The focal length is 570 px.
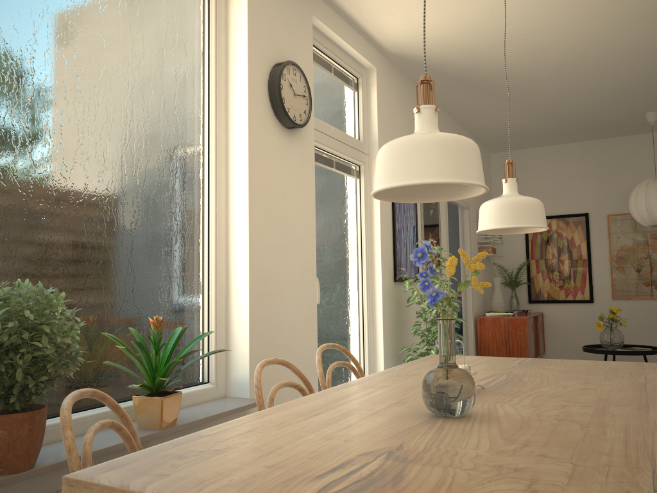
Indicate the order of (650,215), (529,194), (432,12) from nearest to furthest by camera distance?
(432,12) → (650,215) → (529,194)

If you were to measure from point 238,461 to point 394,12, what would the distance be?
351 cm

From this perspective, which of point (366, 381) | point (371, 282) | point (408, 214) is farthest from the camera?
point (408, 214)

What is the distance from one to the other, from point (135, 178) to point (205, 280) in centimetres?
62

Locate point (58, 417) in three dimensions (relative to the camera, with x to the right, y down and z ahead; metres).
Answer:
(-0.96, 0.62, 2.03)

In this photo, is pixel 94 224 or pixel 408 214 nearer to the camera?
pixel 94 224

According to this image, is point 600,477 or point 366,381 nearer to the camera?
point 600,477

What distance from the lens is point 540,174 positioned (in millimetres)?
7522

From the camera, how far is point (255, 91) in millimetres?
2928

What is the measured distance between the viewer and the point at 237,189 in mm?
2863

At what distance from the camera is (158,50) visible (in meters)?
2.58

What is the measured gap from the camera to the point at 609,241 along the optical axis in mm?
7062

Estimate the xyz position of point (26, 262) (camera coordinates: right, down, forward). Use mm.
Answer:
(-1042, 69, 1965)

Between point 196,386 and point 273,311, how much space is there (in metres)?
0.55

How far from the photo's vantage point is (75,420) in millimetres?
2063

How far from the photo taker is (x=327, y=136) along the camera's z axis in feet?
12.4

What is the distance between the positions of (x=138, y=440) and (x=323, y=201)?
2509 mm

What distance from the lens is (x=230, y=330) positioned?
9.27ft

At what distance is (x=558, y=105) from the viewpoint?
230 inches

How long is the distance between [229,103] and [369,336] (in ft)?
6.77

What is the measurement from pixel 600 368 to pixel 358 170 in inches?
103

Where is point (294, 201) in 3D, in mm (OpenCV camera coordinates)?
(-193, -228, 3207)

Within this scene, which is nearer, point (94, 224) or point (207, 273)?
point (94, 224)
